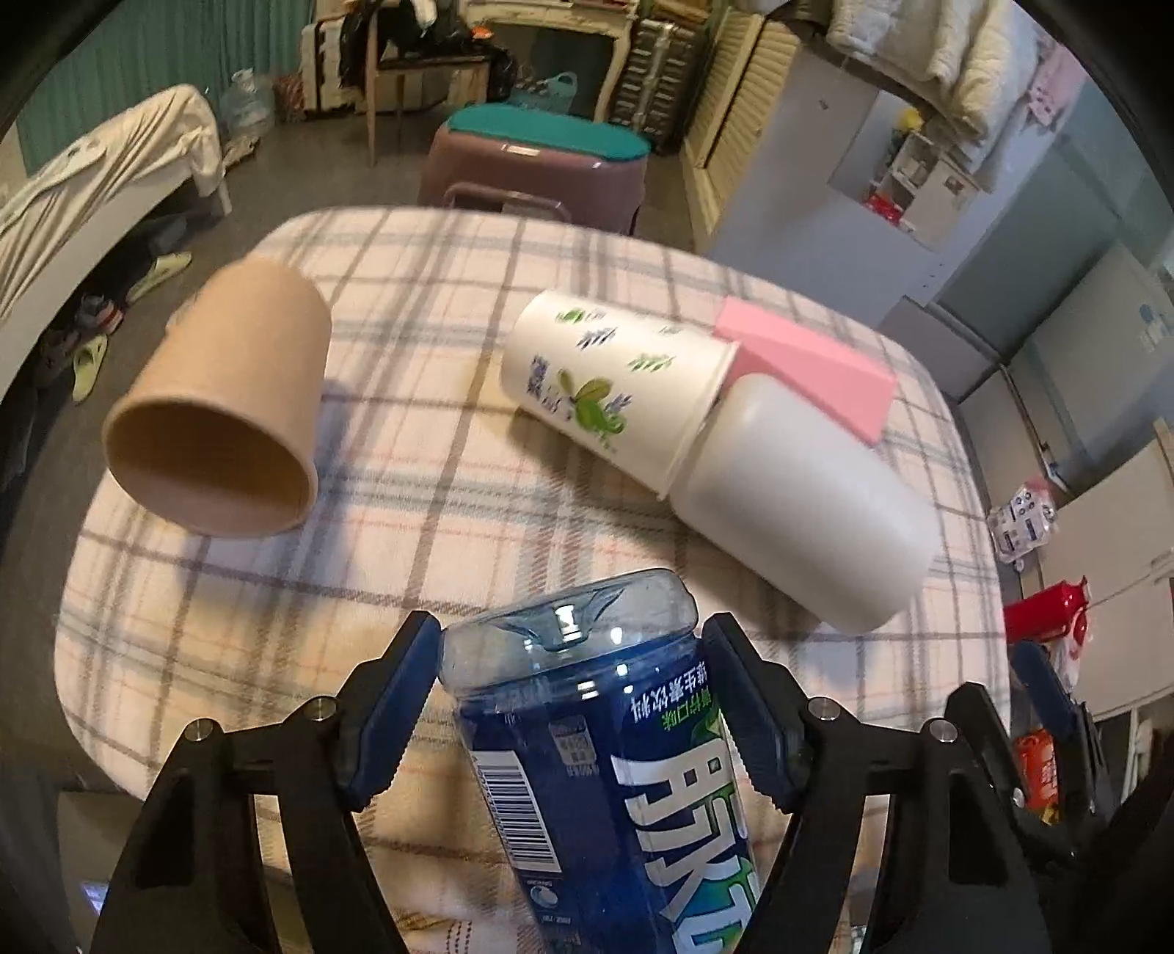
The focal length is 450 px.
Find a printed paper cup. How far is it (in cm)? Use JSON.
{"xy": [629, 385], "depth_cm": 15.2}
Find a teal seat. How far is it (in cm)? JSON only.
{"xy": [499, 120], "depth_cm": 50.3}
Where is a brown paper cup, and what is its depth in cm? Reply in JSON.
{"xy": [210, 439], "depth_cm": 15.4}
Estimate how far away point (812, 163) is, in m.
0.72
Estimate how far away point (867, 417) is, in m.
0.18
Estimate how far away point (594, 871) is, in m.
0.07
